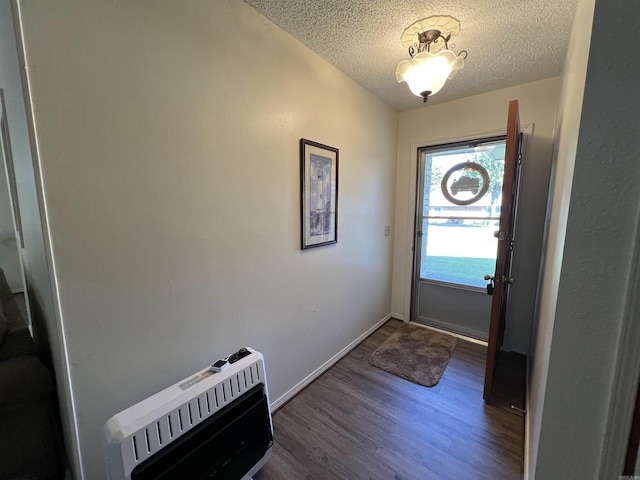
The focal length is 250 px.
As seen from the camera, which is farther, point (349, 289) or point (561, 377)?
point (349, 289)

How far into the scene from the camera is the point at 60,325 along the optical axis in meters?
0.89

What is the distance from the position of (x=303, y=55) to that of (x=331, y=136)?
0.55 meters

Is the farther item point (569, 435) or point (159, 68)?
point (159, 68)

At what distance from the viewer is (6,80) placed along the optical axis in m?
1.05

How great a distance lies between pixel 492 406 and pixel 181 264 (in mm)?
2189

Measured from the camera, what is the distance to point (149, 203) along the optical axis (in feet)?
3.51

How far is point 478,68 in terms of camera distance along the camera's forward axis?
1.95 metres

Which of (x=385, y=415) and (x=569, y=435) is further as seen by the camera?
(x=385, y=415)

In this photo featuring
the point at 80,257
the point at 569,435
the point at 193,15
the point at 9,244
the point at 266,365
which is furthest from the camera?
the point at 9,244

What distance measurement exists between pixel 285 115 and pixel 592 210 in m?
1.50

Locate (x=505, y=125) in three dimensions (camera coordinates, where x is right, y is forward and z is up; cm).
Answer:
(167, 229, 103)

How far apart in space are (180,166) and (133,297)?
0.60 m

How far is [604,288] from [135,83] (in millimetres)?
1675

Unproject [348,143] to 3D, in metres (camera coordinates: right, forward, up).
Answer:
(0.24, 2.14, 0.81)

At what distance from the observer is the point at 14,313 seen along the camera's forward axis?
5.54 feet

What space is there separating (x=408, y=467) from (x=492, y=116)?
9.13 ft

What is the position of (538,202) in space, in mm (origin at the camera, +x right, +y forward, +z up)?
(1908, 2219, 327)

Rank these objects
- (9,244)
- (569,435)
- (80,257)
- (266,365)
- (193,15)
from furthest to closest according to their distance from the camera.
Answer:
1. (9,244)
2. (266,365)
3. (193,15)
4. (80,257)
5. (569,435)

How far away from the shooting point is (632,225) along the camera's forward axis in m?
0.61

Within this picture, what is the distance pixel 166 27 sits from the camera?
1076 millimetres

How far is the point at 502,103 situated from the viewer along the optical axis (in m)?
2.29

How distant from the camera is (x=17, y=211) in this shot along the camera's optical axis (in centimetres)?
154
